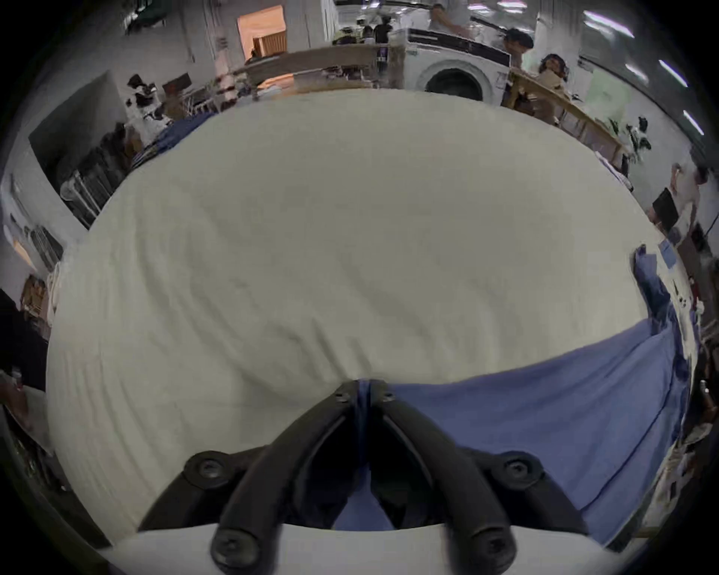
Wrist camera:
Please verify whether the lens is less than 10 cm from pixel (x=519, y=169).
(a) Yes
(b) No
(b)
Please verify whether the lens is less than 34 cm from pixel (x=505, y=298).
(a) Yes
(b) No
(a)
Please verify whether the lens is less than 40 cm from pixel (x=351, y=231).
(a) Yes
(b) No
(a)
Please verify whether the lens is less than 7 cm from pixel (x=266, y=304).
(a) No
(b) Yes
(a)
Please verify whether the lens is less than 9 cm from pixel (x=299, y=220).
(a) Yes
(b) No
(b)
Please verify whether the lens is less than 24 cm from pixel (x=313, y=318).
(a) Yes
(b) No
(a)
